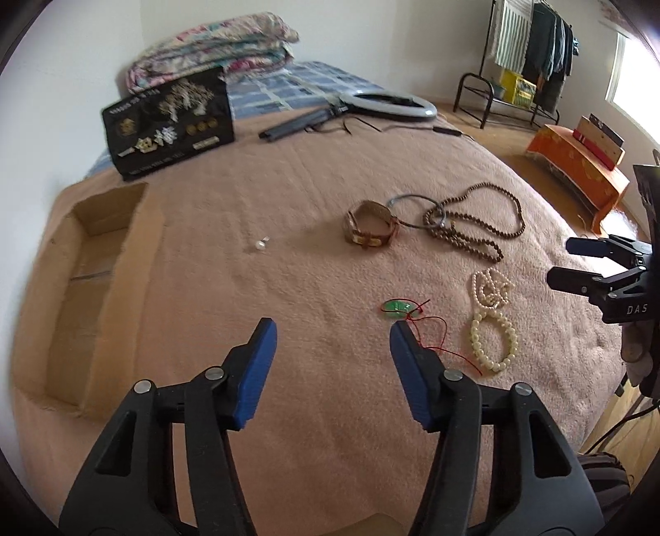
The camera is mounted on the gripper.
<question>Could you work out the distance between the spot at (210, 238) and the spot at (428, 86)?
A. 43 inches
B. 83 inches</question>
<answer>B. 83 inches</answer>
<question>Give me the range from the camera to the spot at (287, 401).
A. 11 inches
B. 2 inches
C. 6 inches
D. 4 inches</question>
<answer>C. 6 inches</answer>
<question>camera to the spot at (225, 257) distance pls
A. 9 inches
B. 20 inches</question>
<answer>A. 9 inches</answer>
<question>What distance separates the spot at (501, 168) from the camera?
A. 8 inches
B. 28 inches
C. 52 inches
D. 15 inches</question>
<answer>D. 15 inches</answer>
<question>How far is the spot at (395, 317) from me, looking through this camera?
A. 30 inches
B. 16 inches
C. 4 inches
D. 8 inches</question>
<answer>D. 8 inches</answer>
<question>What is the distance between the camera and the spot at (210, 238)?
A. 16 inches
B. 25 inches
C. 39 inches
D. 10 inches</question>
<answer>D. 10 inches</answer>
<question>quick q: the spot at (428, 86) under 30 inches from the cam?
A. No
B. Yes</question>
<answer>A. No</answer>
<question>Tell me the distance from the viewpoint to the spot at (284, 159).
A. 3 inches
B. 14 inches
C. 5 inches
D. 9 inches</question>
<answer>B. 14 inches</answer>
